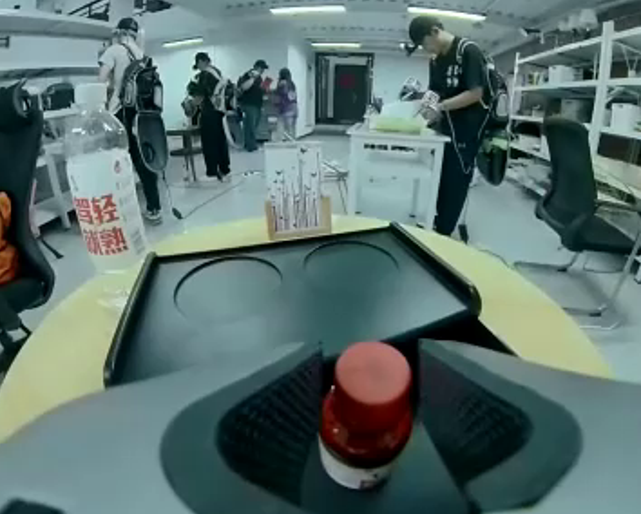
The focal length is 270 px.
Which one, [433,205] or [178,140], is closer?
[433,205]

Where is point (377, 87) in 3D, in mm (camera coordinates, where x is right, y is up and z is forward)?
(963, 3109, 4344)

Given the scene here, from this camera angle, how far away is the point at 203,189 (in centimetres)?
305.2

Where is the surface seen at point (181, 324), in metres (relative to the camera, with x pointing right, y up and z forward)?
(-0.093, -0.047, 0.182)

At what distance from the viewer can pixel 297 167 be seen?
410 mm

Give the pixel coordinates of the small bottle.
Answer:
[366, 417]

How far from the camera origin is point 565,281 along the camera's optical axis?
54.84 inches

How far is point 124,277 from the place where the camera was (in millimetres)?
265

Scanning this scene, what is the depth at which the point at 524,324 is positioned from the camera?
0.808 ft

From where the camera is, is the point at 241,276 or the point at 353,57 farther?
the point at 353,57

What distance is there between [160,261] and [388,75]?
5311 millimetres

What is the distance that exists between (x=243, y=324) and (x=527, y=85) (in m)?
4.413

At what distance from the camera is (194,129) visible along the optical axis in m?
3.130

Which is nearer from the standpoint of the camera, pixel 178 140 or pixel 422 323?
pixel 422 323

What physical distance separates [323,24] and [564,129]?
4.915m

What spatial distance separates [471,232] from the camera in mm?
2073

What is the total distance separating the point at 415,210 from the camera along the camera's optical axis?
7.804ft

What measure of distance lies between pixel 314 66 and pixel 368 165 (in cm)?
423.1
